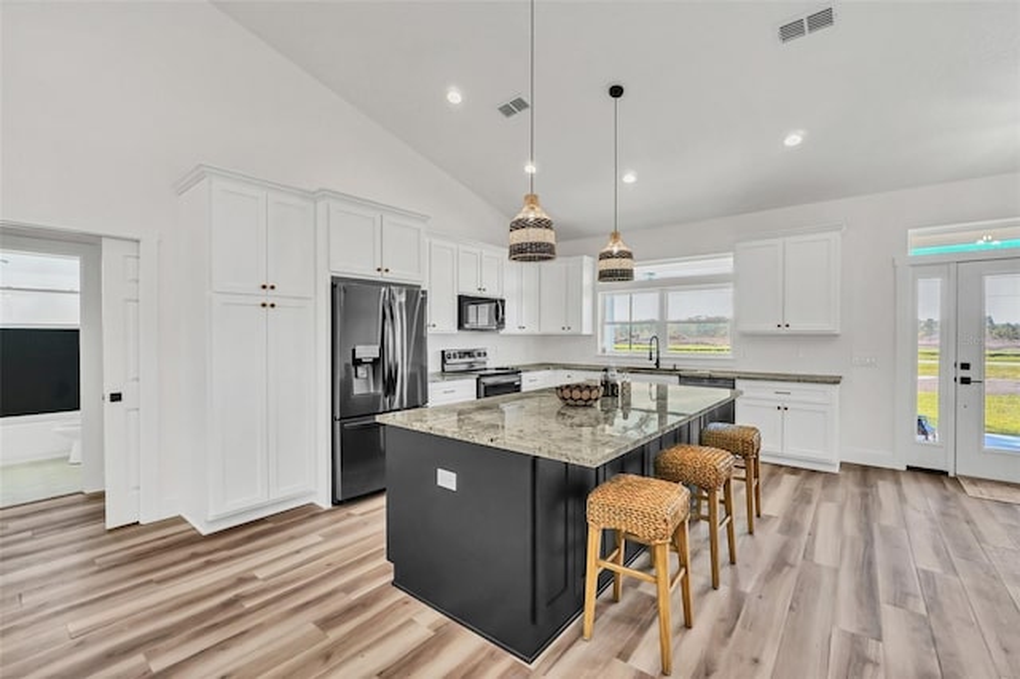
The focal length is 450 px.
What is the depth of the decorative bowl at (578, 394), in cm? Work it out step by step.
Opposite edges: (555, 393), (602, 393)
Physical size ≈ 28.9 cm
Apparent size = 602 - 555 = 47 px
Depth = focal length * physical size / apparent size = 450 * 28.9 / 47 = 276.7 cm
